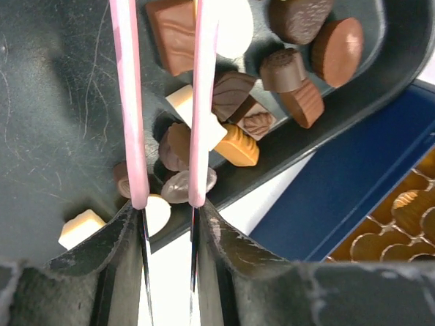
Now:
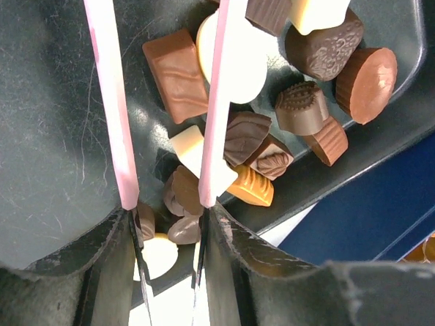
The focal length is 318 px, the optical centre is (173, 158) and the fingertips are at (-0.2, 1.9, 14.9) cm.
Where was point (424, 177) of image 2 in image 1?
[388, 137]
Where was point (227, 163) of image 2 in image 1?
[216, 117]
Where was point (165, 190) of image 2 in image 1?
[161, 146]
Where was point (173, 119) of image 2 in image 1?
[170, 73]
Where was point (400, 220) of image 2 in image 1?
[369, 177]
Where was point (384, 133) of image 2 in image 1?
[354, 99]
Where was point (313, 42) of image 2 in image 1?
[292, 7]
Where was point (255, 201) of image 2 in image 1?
[242, 161]
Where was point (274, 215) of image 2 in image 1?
[259, 174]
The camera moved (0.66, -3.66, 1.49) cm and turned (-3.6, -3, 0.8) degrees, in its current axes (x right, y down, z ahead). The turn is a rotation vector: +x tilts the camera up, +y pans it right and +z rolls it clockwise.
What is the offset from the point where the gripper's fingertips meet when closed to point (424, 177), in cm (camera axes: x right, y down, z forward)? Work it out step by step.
Same point in image 1: (388, 137)
Lens distortion: small
Corrected for the turn = (388, 137) rotated by (3.6, 3, -0.8) degrees = (414, 112)
Shift in y = 112 - 177 = -65 px
Pixels from centre = 112 - 158 = -46 px
Depth = (focal length * move down - pixels from centre * move ahead) / shift = (318 * (-3.66) - (-46) * 1.49) / (-65) = (-1163.88 - (-68.54)) / (-65) = -1095.34 / (-65) = 16.9 cm
Right of the camera ~ 13.6 cm
Down from the camera ~ 1.0 cm
Offset = (right, down, depth) - fingertips = (13.6, 1.0, 16.9) - (-0.2, 1.9, 14.9) = (13.8, -0.9, 2.0) cm
Between the fingers? no
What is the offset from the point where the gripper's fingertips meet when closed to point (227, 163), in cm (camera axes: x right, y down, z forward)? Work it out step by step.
Same point in image 1: (216, 117)
Lens distortion: small
Corrected for the turn = (216, 117) rotated by (3.6, 3, -0.8) degrees = (233, 95)
Shift in y = 95 - 163 = -68 px
Pixels from centre = 95 - 158 = -63 px
Depth = (focal length * move down - pixels from centre * move ahead) / shift = (318 * (-3.66) - (-63) * 1.49) / (-68) = (-1163.88 - (-93.87)) / (-68) = -1070.01 / (-68) = 15.7 cm
Right of the camera = (x - centre x) * depth / focal length = (227 - 173) * 15.7 / 318 = 2.7 cm
Down from the camera = (y - centre y) * depth / focal length = (163 - 158) * 15.7 / 318 = 0.2 cm
Offset = (right, down, depth) - fingertips = (2.7, 0.2, 15.7) - (-0.2, 1.9, 14.9) = (2.9, -1.7, 0.8) cm
Between the fingers? no
